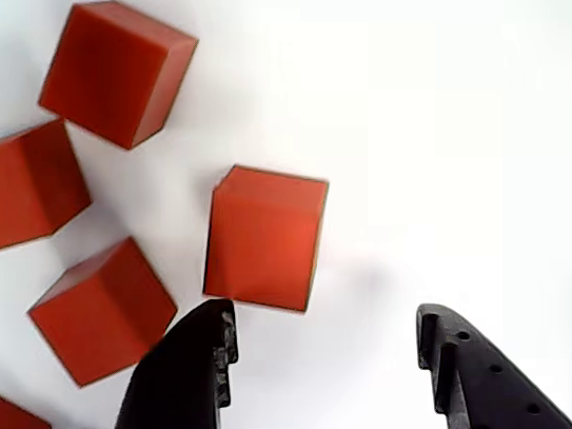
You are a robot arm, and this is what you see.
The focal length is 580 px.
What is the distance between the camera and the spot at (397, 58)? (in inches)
4.7 inches
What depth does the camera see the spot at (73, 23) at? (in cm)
10.1 centimeters
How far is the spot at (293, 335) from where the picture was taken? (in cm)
14.6 centimeters
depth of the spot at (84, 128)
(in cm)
10.7 centimeters
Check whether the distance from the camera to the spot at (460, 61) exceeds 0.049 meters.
yes
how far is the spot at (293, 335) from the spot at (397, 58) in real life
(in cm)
7.3 centimeters
